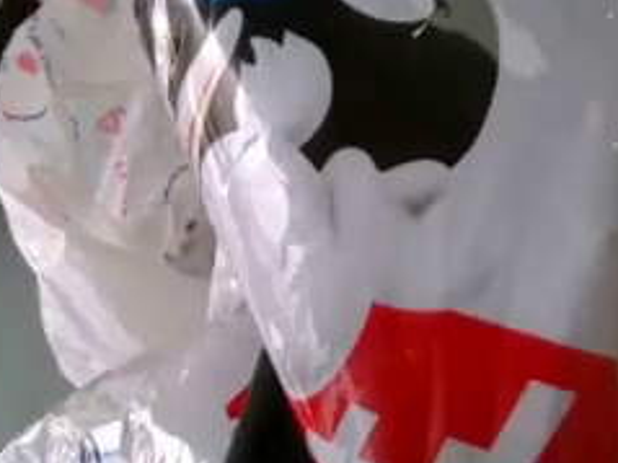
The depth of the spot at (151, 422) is 11.5 centimetres.
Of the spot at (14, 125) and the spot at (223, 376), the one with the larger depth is the spot at (14, 125).
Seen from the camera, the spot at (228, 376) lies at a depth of 11.5 centimetres.
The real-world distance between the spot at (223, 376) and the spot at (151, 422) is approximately 1.2 centimetres.
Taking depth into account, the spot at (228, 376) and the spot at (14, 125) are 28.7 centimetres apart.
